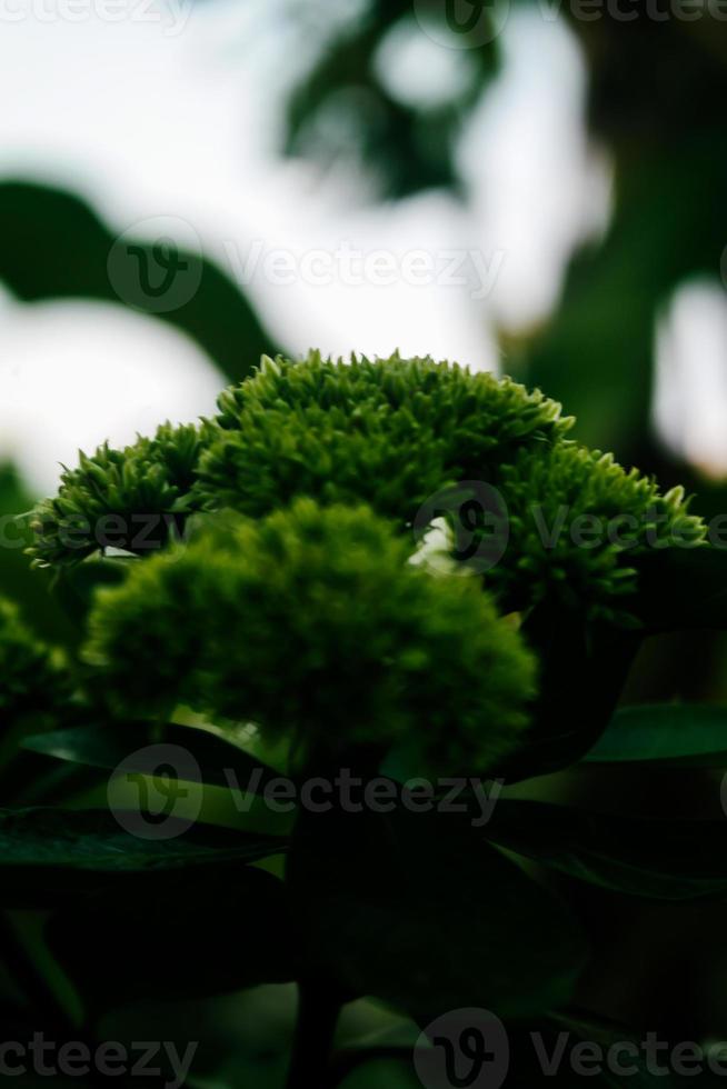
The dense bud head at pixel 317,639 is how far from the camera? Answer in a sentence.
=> The camera is 20.0 centimetres from the dense bud head at pixel 317,639.
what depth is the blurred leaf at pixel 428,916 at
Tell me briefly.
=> Estimated at 21.9 centimetres.
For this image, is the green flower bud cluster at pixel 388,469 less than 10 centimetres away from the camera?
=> nope
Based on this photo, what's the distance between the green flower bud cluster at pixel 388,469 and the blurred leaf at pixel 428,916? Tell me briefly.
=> Straight line: 5.7 centimetres.
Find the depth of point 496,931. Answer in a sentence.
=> It's about 21.7 centimetres away.
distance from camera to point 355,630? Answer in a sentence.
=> I'd say 20.1 centimetres.
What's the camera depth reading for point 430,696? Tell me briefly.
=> Close to 20.5 centimetres.
